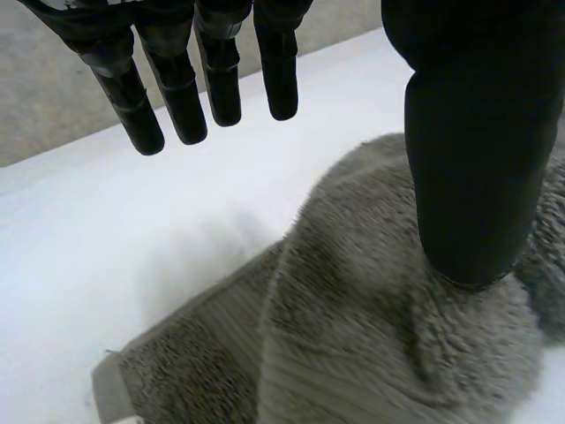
> Is the surface at (130, 154) less than 0.8 metres out from the lens?
Yes
> Are the camera and the surface at (79, 89) separated by more than 0.4 metres?
Yes
> What's farther from the viewpoint: the surface at (357, 28) or the surface at (106, 164)?
The surface at (357, 28)
> how far away is the surface at (103, 183) from the camera in this shot
(Unit: metres)
0.436 metres
> What's the spatial distance between the surface at (357, 28) and the surface at (106, 164), in metres?
0.646 metres
> Camera distance of the surface at (86, 111), in metres?
0.615 metres
